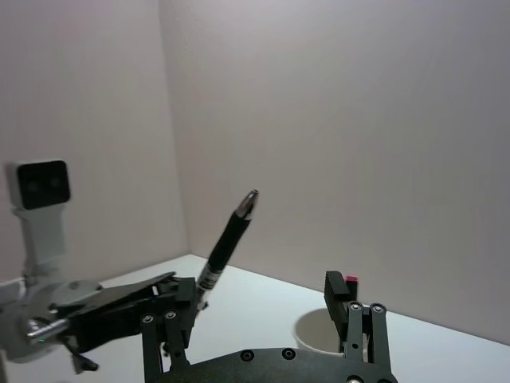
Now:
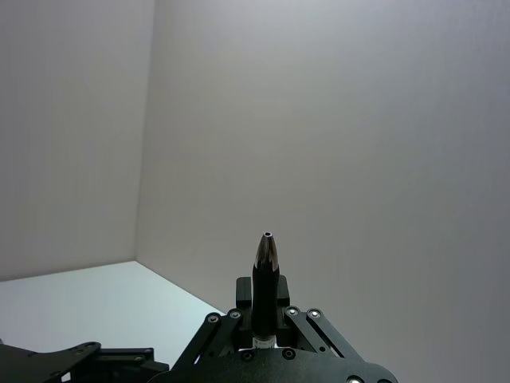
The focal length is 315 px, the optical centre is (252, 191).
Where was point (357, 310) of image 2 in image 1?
[397, 244]
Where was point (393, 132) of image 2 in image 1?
[394, 71]
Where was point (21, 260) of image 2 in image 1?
[96, 266]
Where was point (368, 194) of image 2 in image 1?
[384, 134]
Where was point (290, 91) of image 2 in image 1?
[294, 61]
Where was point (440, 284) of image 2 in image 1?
[468, 199]
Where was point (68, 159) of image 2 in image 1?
[115, 173]
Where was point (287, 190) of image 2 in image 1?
[310, 152]
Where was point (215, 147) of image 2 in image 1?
[239, 131]
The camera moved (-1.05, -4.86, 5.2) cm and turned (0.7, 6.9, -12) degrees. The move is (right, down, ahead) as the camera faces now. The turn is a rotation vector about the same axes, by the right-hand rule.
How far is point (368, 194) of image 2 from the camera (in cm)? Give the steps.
Match in image 1: (384, 134)
Lens distortion: small
Without the rotation = (384, 134) rotated by (-0.7, -6.9, 12) degrees = (349, 164)
Parallax in y = 164 - 194 = -30 px
Pixels from centre = 164 - 191 = -27 px
Depth = (focal length * move down - pixels from centre * move ahead) / parallax = (315 * (-4.86) - (-27) * 5.2) / (-30) = (-1530.9 - (-140.4)) / (-30) = -1390.5 / (-30) = 46.4 cm
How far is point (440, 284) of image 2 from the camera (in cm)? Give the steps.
Match in image 1: (468, 199)
Lens distortion: small
Without the rotation = (468, 199) rotated by (-0.7, -6.9, 12) degrees = (411, 240)
Parallax in y = 240 - 284 = -44 px
Pixels from centre = 240 - 191 = 49 px
Depth = (focal length * move down - pixels from centre * move ahead) / parallax = (315 * (-4.86) - 49 * 5.2) / (-44) = (-1530.9 - 254.8) / (-44) = -1785.7 / (-44) = 40.6 cm
